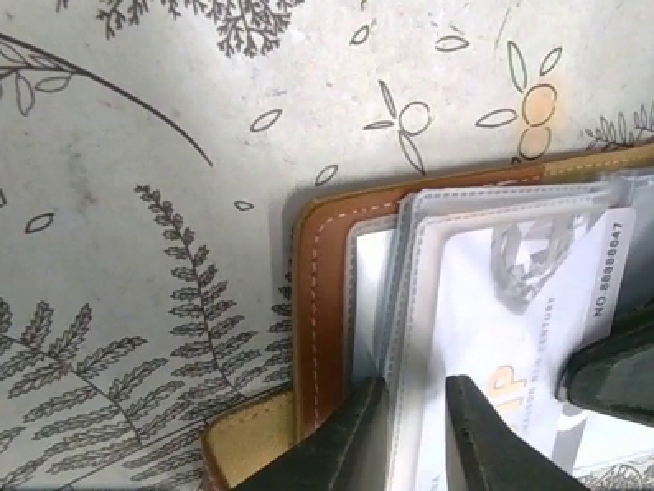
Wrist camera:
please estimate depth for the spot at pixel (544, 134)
0.150 meters
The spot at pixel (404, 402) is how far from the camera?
0.153 meters
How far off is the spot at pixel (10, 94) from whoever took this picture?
0.101 meters
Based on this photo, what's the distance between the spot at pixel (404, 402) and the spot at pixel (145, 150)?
0.077 meters
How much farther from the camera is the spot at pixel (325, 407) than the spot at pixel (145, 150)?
0.034 meters
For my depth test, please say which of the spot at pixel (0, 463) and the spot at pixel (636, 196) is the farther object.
The spot at pixel (636, 196)
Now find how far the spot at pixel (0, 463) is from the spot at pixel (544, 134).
0.120 meters
